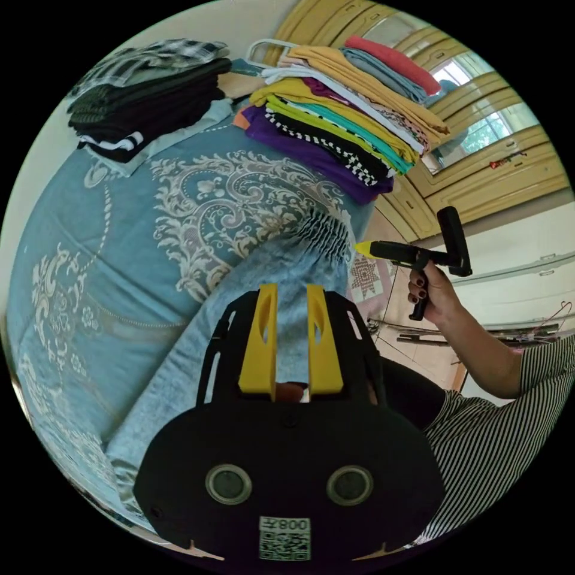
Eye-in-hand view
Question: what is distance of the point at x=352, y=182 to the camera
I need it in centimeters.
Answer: Somewhere near 39.8 cm.

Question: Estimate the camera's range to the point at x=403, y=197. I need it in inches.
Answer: It's roughly 47.2 in from the lens.

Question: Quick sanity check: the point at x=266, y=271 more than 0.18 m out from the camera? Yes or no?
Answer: Yes

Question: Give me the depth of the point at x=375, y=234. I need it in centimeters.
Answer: Roughly 145.6 cm.

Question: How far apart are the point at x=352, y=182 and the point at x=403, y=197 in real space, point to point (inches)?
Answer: Estimated: 52.2 in.

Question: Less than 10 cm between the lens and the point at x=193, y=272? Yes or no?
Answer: No

